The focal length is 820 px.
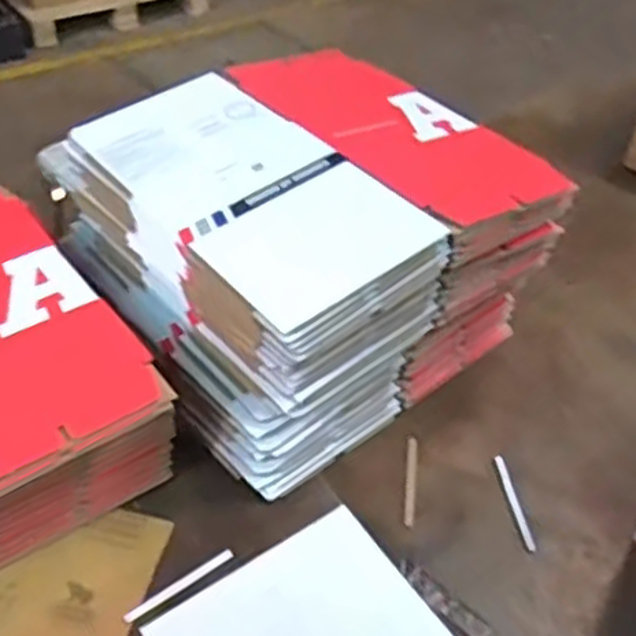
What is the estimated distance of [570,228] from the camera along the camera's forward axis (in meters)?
1.054

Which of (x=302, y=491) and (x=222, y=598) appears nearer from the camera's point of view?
(x=222, y=598)

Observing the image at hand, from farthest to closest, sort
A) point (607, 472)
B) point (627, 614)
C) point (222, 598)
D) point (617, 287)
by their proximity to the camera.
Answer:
point (617, 287), point (607, 472), point (627, 614), point (222, 598)

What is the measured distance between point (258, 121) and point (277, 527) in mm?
363

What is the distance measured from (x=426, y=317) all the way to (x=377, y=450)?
129mm

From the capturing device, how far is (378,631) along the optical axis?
544 mm

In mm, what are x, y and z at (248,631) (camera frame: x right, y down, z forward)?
(-46, 206, 542)

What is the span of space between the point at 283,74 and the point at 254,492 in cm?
44.1

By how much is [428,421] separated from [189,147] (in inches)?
13.07

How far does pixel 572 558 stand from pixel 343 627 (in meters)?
0.232

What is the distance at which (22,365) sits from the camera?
0.605 metres

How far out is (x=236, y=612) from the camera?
0.551m

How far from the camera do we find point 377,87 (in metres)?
0.839

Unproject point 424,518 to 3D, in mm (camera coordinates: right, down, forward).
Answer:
(89, 169, 699)

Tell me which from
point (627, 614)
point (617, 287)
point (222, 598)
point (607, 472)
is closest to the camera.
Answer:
point (222, 598)

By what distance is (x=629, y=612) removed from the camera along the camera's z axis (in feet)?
2.120

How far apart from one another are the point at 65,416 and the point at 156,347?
161 millimetres

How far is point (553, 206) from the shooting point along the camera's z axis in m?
0.755

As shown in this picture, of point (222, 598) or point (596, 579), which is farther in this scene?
point (596, 579)

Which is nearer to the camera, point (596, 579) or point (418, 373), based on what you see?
point (596, 579)

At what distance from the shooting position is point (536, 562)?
0.673 metres

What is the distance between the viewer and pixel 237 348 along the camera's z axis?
0.656 meters

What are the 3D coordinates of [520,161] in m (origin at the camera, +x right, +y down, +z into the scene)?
(0.179, -0.140, 0.742)
